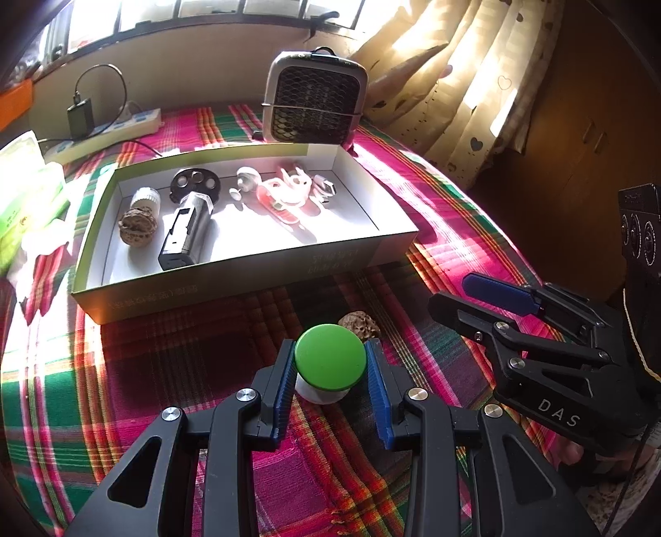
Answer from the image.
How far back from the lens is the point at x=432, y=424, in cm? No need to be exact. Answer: Its depth is about 6 centimeters.
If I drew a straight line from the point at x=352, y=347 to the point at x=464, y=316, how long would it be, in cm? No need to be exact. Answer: I'd say 6 centimeters.
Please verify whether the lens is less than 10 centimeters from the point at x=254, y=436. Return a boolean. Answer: True
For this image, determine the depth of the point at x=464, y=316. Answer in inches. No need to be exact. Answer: Somewhere near 5 inches.
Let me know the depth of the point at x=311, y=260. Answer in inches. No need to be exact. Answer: I'd say 6 inches.
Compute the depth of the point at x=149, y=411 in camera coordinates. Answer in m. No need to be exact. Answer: That's 0.10 meters.
